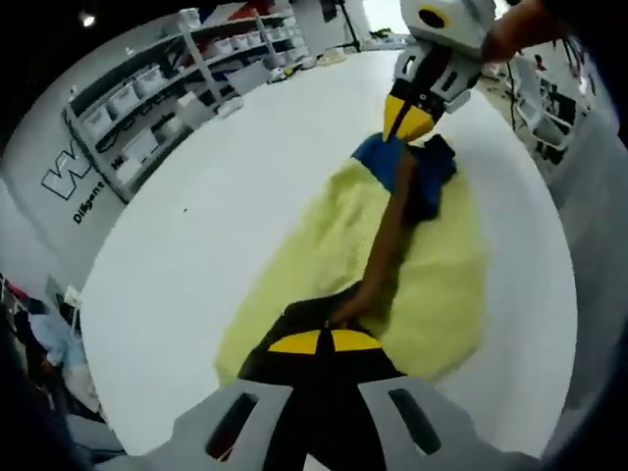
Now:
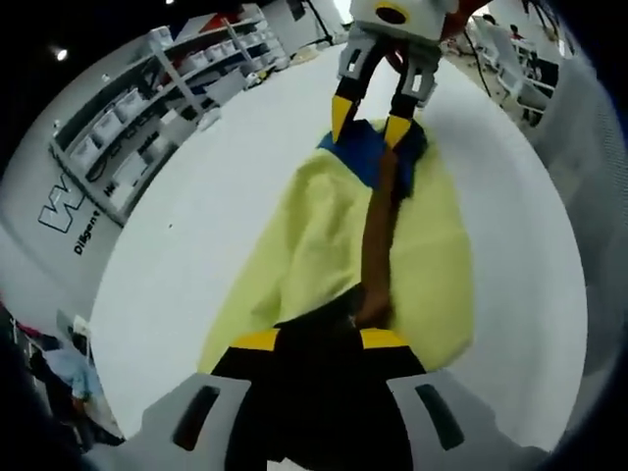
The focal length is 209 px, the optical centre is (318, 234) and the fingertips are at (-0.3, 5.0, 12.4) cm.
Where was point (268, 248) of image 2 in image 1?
[297, 252]
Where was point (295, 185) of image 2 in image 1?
[328, 193]
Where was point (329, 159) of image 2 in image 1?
[362, 171]
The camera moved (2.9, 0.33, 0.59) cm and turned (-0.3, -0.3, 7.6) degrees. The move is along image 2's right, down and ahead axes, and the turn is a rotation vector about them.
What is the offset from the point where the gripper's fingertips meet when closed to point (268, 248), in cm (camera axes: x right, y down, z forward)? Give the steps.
In image 1: (297, 252)
Lens distortion: small
Without the rotation = (297, 252) rotated by (0.3, 0.3, -7.6) degrees = (301, 253)
Parallax in x = 301 - 268 = 33 px
Pixels from centre = 301 - 318 = -17 px
Depth = (focal length · move right - pixels from centre · move ahead) / parallax = (209 · 2.9 - (-17) · 0.59) / 33 = (606.1 - (-10.03)) / 33 = 616.13 / 33 = 18.7 cm
Right of the camera = (x - centre x) · depth / focal length = (268 - 318) · 18.7 / 209 = -4.5 cm
Down from the camera = (y - centre y) · depth / focal length = (248 - 234) · 18.7 / 209 = 1.3 cm
From the fingertips = (right, down, depth) - fingertips = (-4.5, 1.3, 18.7) - (-0.3, 5.0, 12.4) = (-4.2, -3.7, 6.3) cm
Would the fingertips close on that exact spot? no
